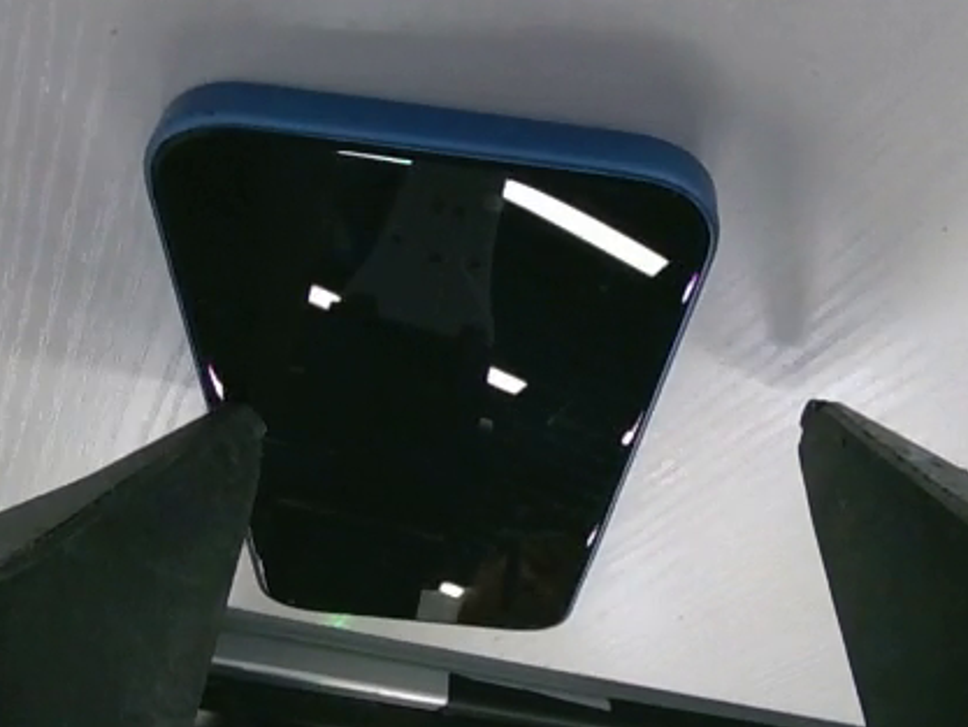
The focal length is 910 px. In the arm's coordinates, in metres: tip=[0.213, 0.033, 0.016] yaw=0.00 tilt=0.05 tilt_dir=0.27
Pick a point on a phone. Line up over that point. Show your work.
Phone: at (446, 298)
Spot straight below the gripper: (527, 418)
Gap right in the image ~ -0.011 m
Gap up in the image ~ 0.030 m
Image right, in the arm's axes = (cos(yaw), sin(yaw)) = (cos(0.00), sin(0.00)) = (1.000, 0.000)
Image up, in the arm's axes = (-sin(yaw), cos(yaw)) = (0.000, 1.000)
Move = gap right * image right + gap up * image up = -0.011 * (1.000, 0.000) + 0.030 * (0.000, 1.000) = (-0.011, 0.030) m
Goal = tip + move = (0.213, 0.033) + (-0.011, 0.030) = (0.202, 0.063) m
Length of the move = sqrt((-0.011)**2 + 0.030**2) = 0.032 m
Lined up to begin with (within 0.02 m)? 0.032 >= 0.02, so no
